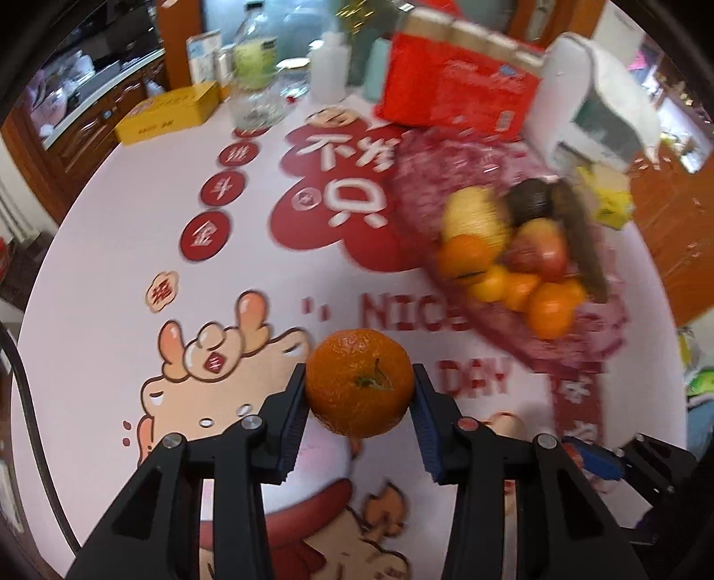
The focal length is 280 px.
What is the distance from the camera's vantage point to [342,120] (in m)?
0.34

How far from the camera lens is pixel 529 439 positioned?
17.6 cm

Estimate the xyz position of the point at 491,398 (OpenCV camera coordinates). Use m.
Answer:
(0.108, 0.076, 0.190)

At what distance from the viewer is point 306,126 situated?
32.4cm

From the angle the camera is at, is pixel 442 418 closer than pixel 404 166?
Yes

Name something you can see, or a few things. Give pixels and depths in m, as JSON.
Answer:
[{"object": "orange tangerine", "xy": [359, 383], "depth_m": 0.091}, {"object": "flat yellow box", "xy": [170, 112], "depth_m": 0.278}]

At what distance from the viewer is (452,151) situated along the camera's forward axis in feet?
0.81

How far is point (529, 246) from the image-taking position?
0.634ft

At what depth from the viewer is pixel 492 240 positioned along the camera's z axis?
18.8cm

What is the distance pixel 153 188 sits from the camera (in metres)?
0.25

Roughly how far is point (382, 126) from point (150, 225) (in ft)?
1.10

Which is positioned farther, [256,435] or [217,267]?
[217,267]

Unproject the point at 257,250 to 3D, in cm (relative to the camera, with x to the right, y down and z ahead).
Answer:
(-8.4, -4.5, 22.4)

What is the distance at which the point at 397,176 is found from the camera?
0.19m

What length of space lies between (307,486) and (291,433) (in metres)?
0.11

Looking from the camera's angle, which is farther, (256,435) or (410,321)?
(410,321)

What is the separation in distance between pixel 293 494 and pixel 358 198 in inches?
10.42

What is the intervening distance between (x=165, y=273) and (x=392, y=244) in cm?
21.0
